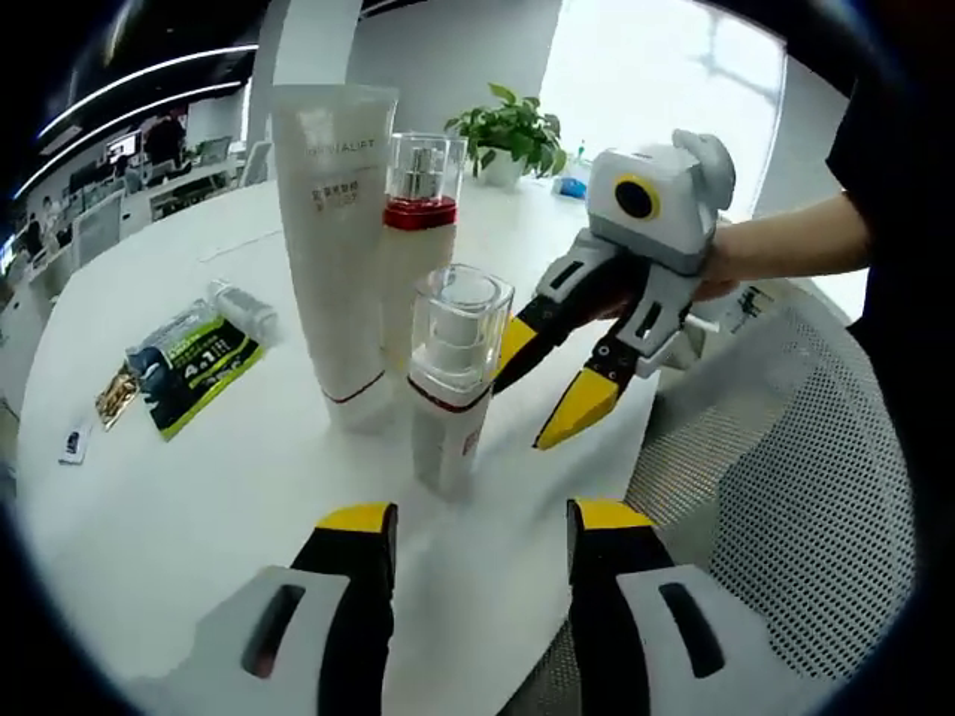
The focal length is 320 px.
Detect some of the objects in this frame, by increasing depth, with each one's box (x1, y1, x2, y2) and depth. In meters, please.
white squeeze tube: [272, 85, 397, 431]; 0.086 m
clear cap pump bottle: [407, 264, 513, 500]; 0.100 m
clear plastic bottle: [207, 279, 278, 346]; 0.211 m
green potted plant: [445, 84, 567, 188]; 0.768 m
gray mesh chair: [239, 142, 272, 186]; 1.219 m

